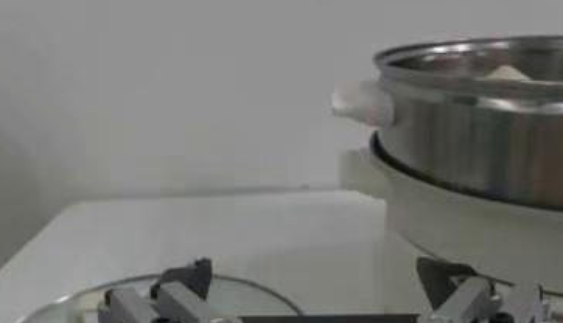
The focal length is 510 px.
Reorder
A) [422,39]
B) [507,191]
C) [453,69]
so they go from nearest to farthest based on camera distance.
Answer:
[507,191] < [453,69] < [422,39]

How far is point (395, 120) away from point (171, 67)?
0.428 metres

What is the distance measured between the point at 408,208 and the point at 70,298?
1.137 feet

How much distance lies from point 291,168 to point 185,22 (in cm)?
25.2

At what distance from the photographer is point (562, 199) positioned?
0.285 metres

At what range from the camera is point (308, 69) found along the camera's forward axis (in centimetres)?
70.4

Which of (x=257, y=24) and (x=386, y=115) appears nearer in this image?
(x=386, y=115)

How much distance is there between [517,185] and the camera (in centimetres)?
29.6

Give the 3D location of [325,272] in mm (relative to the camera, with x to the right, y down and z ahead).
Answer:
(46, 114, 531)

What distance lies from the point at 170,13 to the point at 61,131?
0.782ft

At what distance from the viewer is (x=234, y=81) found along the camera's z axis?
714mm

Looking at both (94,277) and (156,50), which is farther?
(156,50)

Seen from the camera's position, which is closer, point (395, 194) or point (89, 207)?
point (395, 194)

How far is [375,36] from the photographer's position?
0.686 m

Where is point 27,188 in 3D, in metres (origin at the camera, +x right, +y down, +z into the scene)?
(-0.385, 0.041, 0.778)

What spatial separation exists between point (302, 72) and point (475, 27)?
0.779 feet

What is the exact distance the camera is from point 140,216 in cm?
69.8

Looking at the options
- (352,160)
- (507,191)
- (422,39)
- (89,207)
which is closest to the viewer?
(507,191)

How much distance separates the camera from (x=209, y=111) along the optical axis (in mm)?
728

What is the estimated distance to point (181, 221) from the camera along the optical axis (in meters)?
0.673

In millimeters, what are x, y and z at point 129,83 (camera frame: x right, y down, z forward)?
(-213, -110, 719)

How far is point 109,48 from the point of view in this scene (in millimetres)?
705

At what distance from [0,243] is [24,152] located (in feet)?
0.532
